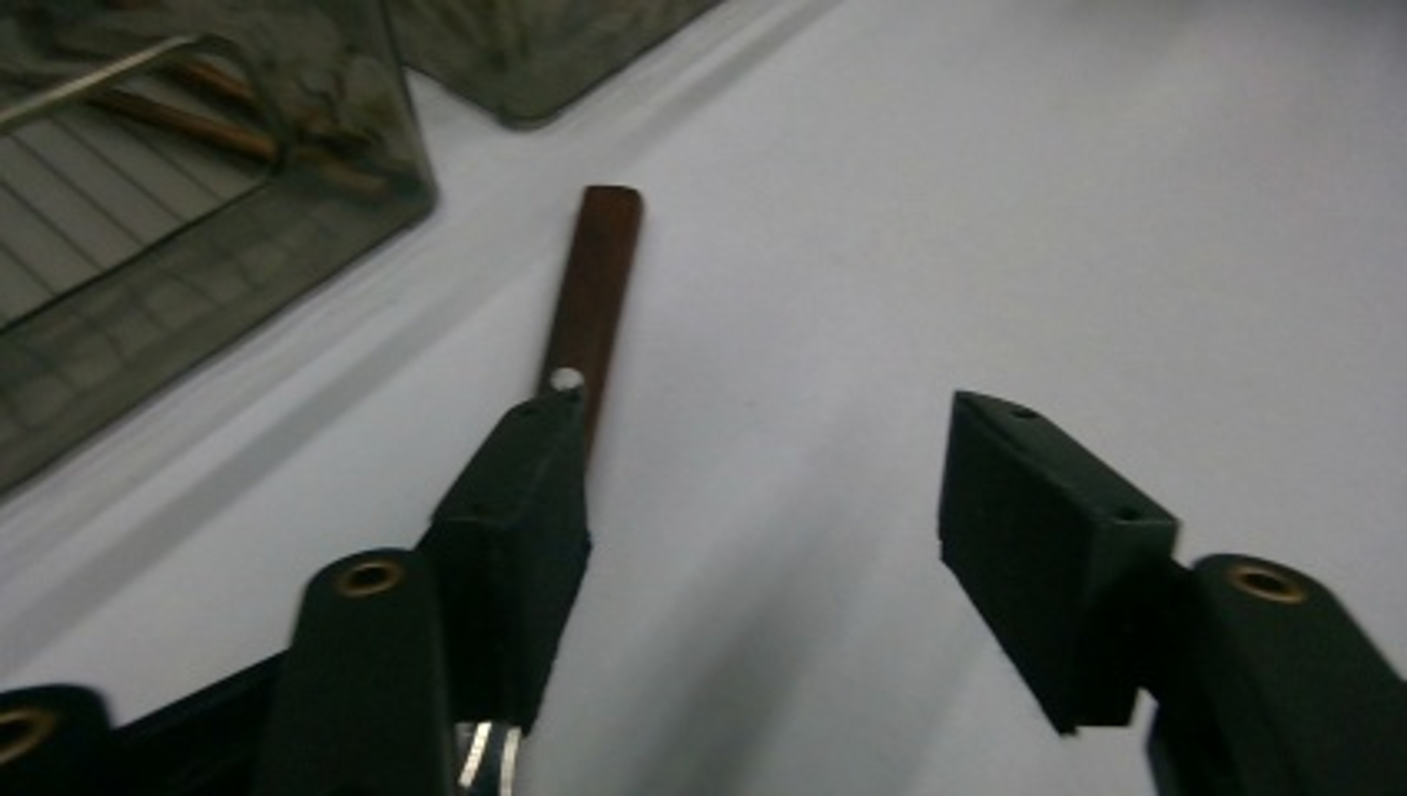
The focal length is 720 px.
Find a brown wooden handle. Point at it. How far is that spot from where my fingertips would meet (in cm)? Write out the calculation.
Where the fingertips would meet: pixel (764, 446), depth ≈ 11.4 cm
Brown wooden handle: pixel (612, 207), depth ≈ 17.9 cm
Ahead = object depth − fingertip depth = 17.9 − 11.4 = 6.5 cm
Right of the fingertips ≈ -3.2 cm
Down from the fingertips ≈ -5.5 cm
Distance = √(ahead² + right² + down²) = √(6.5² + (-3.2)² + (-5.5)²) = 9.1 cm
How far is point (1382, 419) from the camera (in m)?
0.174
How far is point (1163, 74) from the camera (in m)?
0.247
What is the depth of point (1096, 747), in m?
0.129
